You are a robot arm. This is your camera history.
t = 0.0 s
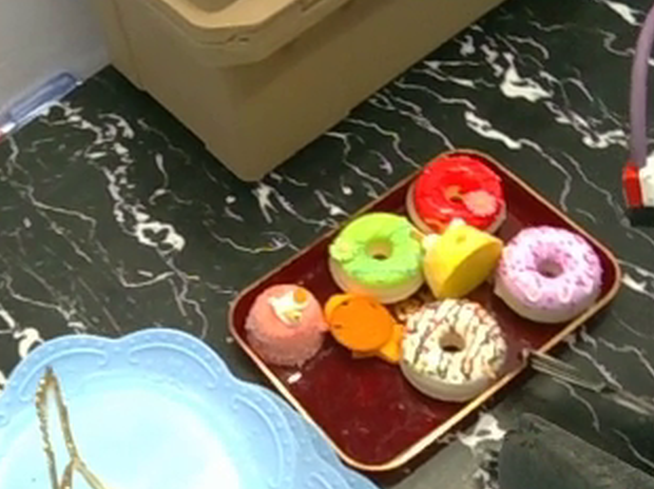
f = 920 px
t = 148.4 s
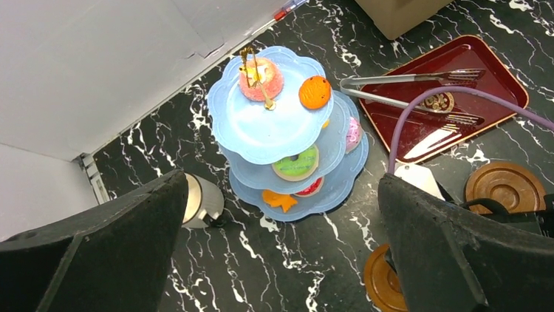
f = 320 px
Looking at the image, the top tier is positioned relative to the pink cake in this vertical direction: down.
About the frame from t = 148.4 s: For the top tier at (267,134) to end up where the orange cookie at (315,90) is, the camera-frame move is 2.3 inches to the right, 2.1 inches up and 0.1 inches forward.
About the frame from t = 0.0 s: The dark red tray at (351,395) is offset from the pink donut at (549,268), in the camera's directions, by 5.4 inches to the left, 3.4 inches down and 0.3 inches back.
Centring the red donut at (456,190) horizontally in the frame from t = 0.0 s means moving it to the left.
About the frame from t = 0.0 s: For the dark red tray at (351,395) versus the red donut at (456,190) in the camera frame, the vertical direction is down.
